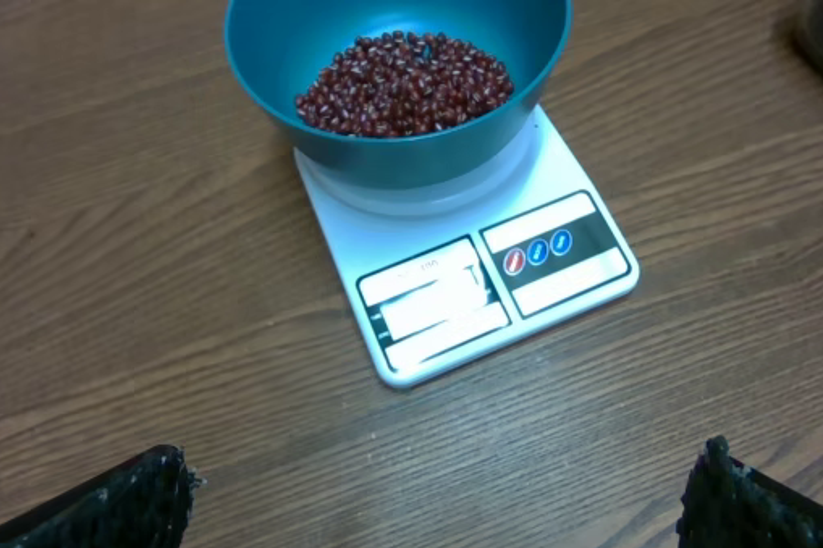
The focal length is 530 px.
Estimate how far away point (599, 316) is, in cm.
29.2
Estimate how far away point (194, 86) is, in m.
0.38
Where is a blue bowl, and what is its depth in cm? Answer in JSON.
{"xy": [285, 33], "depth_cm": 28.8}
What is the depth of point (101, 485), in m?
0.07
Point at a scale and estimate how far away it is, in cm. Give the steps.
Pixel: (482, 256)
Edges: (340, 274), (586, 173)
Span in pixels = √((586 - 340)² + (274 - 173)²) = 266 px
Physical span ≈ 15.1 cm
Distance = focal length · physical span / span in pixels = 530 · 15.1 / 266 = 30.1 cm
